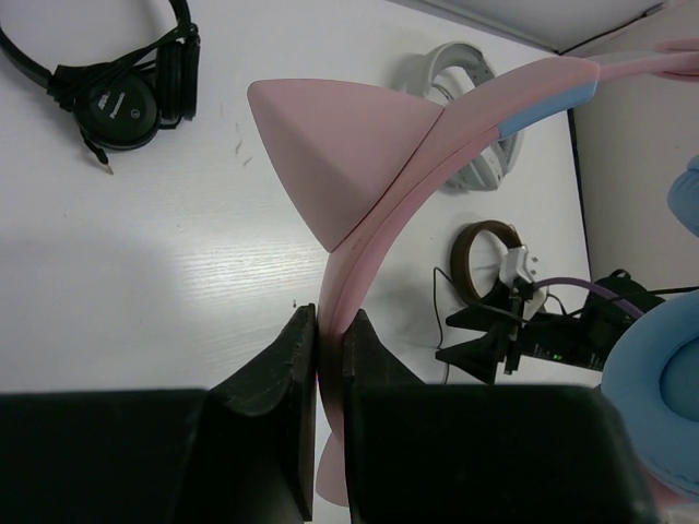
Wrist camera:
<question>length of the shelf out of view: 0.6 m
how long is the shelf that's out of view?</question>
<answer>the shelf is 0.6 m long.</answer>
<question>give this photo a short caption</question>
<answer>gripper holding pink cat-ear headphones</answer>
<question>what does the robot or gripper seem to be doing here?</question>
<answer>it seems to be picking up or moving a pair of headphones above a white table.</answer>
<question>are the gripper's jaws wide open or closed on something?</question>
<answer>closed on something</answer>
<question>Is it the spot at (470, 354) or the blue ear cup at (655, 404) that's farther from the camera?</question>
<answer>the spot at (470, 354)</answer>
